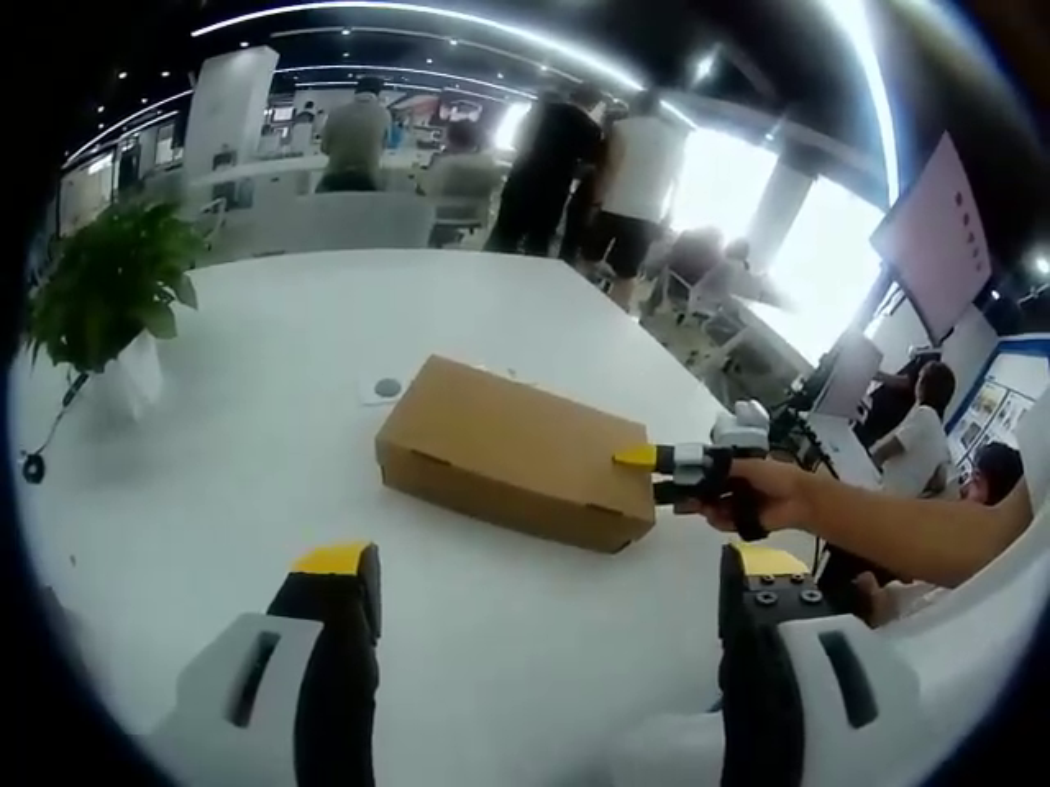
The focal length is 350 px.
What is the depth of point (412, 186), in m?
2.359
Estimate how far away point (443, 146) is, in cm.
189.2
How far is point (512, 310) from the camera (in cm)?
77.5
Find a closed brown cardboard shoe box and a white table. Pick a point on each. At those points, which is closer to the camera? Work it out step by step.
Closed brown cardboard shoe box: at (509, 451), depth: about 35.3 cm
White table: at (246, 377), depth: about 39.3 cm
Comparison: 35.3 < 39.3
Answer: closed brown cardboard shoe box
